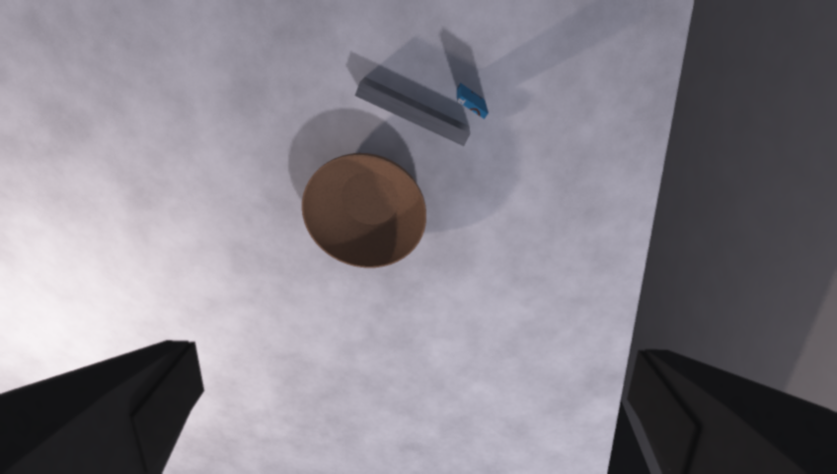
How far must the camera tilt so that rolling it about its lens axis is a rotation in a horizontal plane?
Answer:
30°
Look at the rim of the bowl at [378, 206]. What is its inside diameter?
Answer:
114mm
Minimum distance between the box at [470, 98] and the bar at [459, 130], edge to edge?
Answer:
21mm
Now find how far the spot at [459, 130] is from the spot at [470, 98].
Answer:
36mm
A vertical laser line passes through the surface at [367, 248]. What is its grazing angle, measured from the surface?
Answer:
40°
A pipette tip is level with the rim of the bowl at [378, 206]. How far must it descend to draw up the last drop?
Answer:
37mm
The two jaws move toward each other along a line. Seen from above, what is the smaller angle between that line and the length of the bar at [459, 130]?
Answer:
23°
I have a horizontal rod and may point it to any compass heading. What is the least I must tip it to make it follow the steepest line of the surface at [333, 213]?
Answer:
38°
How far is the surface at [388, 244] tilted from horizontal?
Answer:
48°
